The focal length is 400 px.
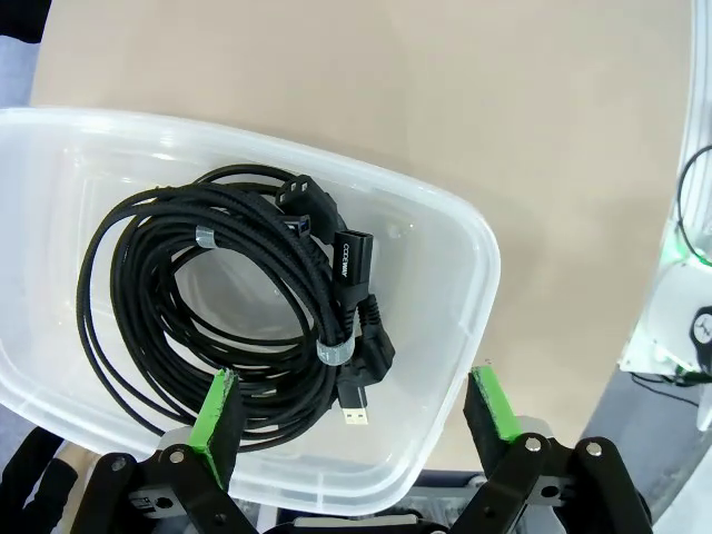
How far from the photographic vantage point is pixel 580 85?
0.878ft

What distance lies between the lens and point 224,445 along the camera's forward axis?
0.111 metres

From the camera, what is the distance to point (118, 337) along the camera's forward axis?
30.4cm

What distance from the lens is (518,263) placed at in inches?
12.27

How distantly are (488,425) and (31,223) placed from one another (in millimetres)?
333

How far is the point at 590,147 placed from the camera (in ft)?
0.930

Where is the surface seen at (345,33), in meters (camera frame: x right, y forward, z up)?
(-0.006, 0.254, 0.172)

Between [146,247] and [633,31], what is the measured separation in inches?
16.63

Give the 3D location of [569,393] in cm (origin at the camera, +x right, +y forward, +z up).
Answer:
(21.7, 35.6, -12.0)

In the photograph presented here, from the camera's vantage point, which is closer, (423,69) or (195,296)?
(423,69)

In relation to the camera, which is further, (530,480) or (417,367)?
(417,367)

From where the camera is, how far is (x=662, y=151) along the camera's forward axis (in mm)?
285

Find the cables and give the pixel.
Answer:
(234, 302)

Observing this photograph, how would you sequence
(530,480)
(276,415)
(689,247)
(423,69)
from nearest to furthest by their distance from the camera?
(530,480), (276,415), (423,69), (689,247)

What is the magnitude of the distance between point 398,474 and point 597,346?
0.243 m

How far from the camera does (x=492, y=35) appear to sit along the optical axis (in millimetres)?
256

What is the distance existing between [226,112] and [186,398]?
0.200 m

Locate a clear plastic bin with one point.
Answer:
(473, 267)

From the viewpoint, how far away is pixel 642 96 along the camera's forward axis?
269 millimetres
